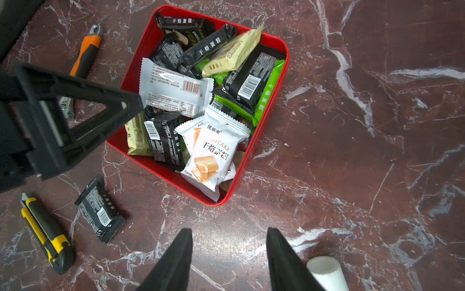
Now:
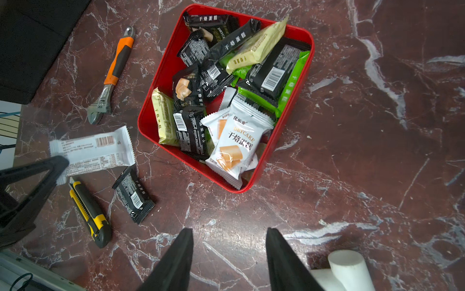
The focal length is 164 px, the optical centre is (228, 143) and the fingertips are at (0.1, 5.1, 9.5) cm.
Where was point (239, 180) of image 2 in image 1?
[216, 191]
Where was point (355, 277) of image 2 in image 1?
[334, 283]
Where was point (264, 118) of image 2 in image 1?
[240, 127]
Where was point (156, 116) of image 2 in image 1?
[124, 124]
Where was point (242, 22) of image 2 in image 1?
[217, 27]
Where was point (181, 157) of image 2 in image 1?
[153, 169]
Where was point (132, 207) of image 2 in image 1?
[98, 224]
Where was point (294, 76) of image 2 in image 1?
[270, 85]
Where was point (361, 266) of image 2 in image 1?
[338, 272]
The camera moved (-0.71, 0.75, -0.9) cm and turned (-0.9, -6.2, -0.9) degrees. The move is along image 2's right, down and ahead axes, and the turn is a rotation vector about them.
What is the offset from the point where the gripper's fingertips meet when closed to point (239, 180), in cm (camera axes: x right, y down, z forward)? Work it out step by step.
Same point in image 1: (216, 191)
Lens distortion: small
Without the rotation = (216, 191) rotated by (0.9, 6.2, 0.9) degrees = (233, 188)
Shift in y = 188 − 180 = 8 px, too small to triangulate
Depth ≈ 19.8 cm
Right of the camera ≈ 1.4 cm
Down from the camera ≈ 4.2 cm
Offset = (right, down, depth) − fingertips = (1.4, 4.2, 19.8) − (0.1, 5.1, 9.5) = (1.3, -0.9, 10.3) cm
Is that point where the fingertips would close? no
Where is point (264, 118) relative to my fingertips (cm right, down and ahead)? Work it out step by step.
Same point in image 1: (240, 127)
Lens distortion: small
Without the rotation = (240, 127) rotated by (0.9, 6.2, 0.9) degrees = (258, 124)
Shift in x = 258 − 264 = -6 px, too small to triangulate
Depth ≈ 18.3 cm
Right of the camera ≈ 4.1 cm
Down from the camera ≈ -2.5 cm
Offset = (right, down, depth) − fingertips = (4.1, -2.5, 18.3) − (0.1, 5.1, 9.5) = (4.0, -7.6, 8.8) cm
Is that point where the fingertips would close? no
